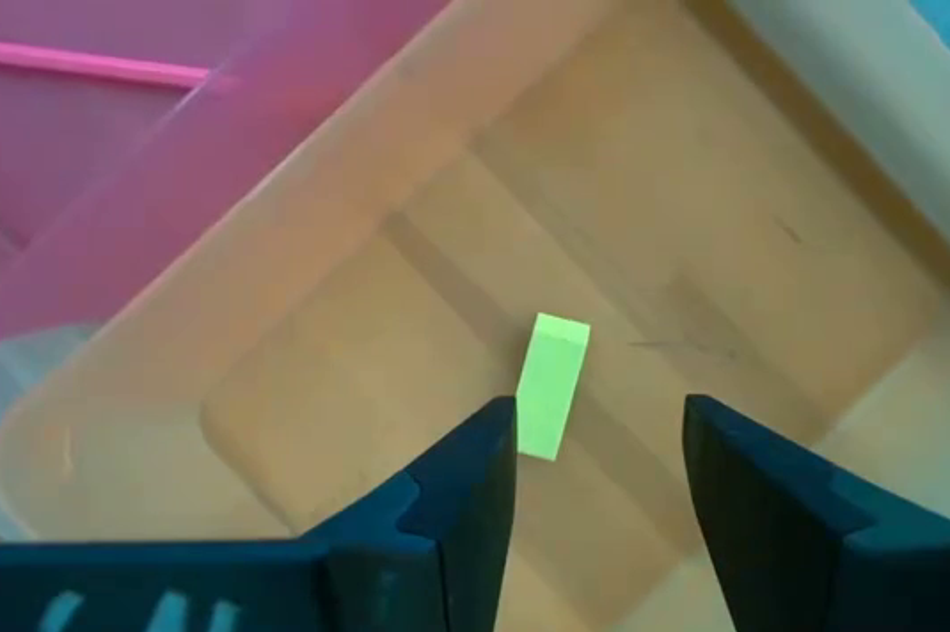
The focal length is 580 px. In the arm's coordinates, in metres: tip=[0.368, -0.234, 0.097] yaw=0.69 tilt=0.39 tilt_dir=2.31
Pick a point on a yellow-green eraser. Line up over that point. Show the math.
Yellow-green eraser: at (551, 384)
Spot straight below the gripper: (587, 380)
Offset right in the picture ≈ -0.013 m
Offset up in the picture ≈ -0.001 m
Picture right, in the arm's axes = (cos(yaw), sin(yaw)) = (cos(0.69), sin(0.69)) = (0.771, 0.637)
Picture up, in the arm's axes = (-sin(yaw), cos(yaw)) = (-0.637, 0.771)
Move = offset right × picture right + offset up × picture up = -0.013 × (0.771, 0.637) + (-0.001) × (-0.637, 0.771) = (-0.009, -0.009) m
Goal = tip + move = (0.368, -0.234) + (-0.009, -0.009) = (0.359, -0.243) m
Length of the move = √((-0.009)² + (-0.009)²) = 0.013 m
Lined up before moving (within 0.02 m)? 0.013 < 0.02, so yes
